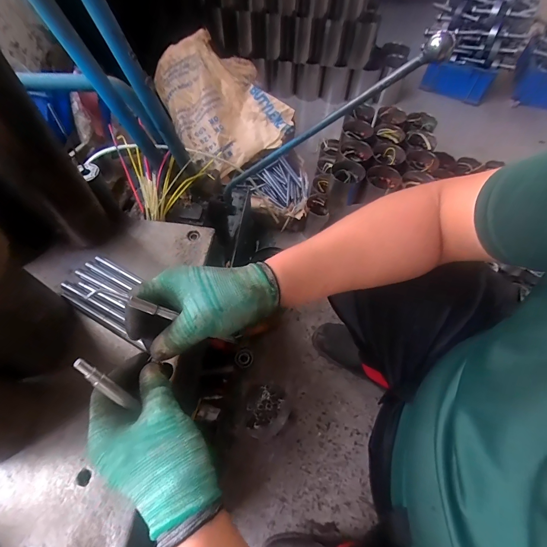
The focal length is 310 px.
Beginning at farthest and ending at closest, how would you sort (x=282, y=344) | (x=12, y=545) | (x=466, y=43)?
(x=466, y=43) → (x=282, y=344) → (x=12, y=545)

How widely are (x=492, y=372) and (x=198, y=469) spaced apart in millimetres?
256

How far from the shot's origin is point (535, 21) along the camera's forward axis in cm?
122.0

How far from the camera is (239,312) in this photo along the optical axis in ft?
0.952

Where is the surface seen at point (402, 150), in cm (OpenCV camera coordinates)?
(36.4, -35.0, 88.1)

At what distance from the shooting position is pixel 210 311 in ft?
0.912

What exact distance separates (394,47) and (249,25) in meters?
0.636

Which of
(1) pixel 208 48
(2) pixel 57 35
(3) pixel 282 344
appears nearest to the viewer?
(2) pixel 57 35

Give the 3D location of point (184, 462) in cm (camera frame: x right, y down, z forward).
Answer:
(-6.9, 14.5, 23.9)

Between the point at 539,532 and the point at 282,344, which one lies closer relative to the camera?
the point at 539,532

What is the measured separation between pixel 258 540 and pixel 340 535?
0.171 metres

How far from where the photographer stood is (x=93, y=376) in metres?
0.247

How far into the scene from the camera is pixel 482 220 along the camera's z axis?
30.0 centimetres

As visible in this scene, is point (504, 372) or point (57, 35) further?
point (57, 35)

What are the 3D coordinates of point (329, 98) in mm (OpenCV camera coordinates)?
(296, -934, 1656)

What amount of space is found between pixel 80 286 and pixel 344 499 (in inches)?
27.01

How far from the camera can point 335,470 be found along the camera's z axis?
710mm

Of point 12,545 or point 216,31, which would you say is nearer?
point 12,545

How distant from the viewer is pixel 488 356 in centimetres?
27.8

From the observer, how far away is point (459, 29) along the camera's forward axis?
130.3 centimetres

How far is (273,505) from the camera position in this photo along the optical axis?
674mm

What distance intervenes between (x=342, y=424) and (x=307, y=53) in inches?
58.84

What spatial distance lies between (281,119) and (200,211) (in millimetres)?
527
